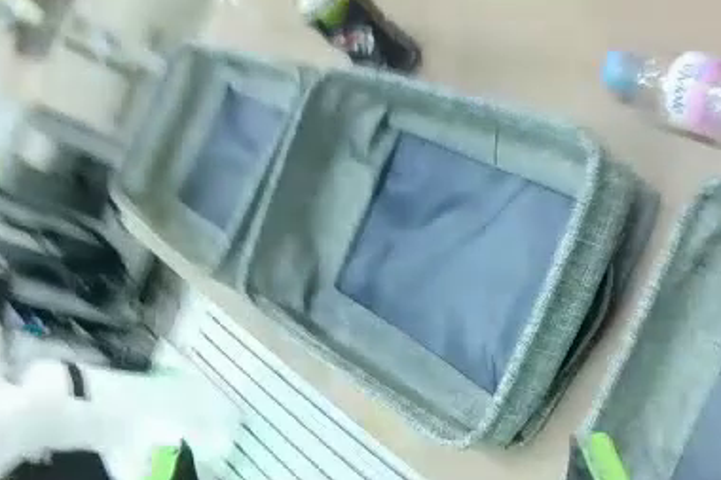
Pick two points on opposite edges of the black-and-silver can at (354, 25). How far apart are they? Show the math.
Real size ≈ 5.2 cm
Edge pixels: (334, 45), (375, 5)
Size in the image = √((375 - 334)² + (45 - 5)²) = 57 px
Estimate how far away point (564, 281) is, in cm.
41.2
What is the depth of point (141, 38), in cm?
205.8
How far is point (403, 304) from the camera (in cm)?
56.8
